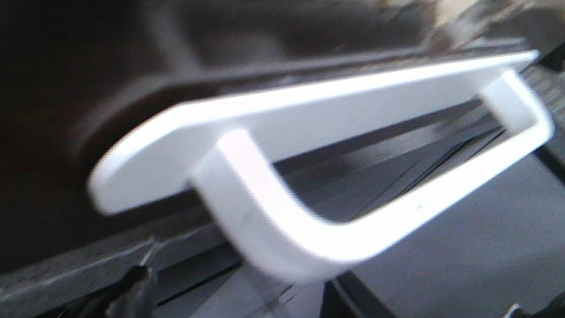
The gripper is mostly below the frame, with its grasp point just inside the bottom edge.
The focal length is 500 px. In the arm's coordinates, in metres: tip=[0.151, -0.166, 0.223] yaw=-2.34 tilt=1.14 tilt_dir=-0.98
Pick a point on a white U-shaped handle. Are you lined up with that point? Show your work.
White U-shaped handle: pixel (325, 243)
Going straight down, the gripper lands at: (242, 302)
Error right in the picture ≈ -0.002 m
Error up in the picture ≈ -0.005 m, after correcting for the viewing angle (in raw pixels, the point is above the landing spot)
Picture right, in the arm's axes = (cos(yaw), sin(yaw)) = (cos(-2.34), sin(-2.34)) = (-0.696, -0.718)
Picture up, in the arm's axes = (-sin(yaw), cos(yaw)) = (0.718, -0.696)
Move = error right · picture right + error up · picture up = -0.002 · (-0.696, -0.718) + (-0.005) · (0.718, -0.696) = (-0.002, 0.005) m
Goal = tip + move = (0.151, -0.166) + (-0.002, 0.005) = (0.149, -0.161) m
Distance to move = √((-0.002)² + 0.005²) = 0.005 m
Lined up (within 0.02 m)? 0.005 < 0.02, so yes
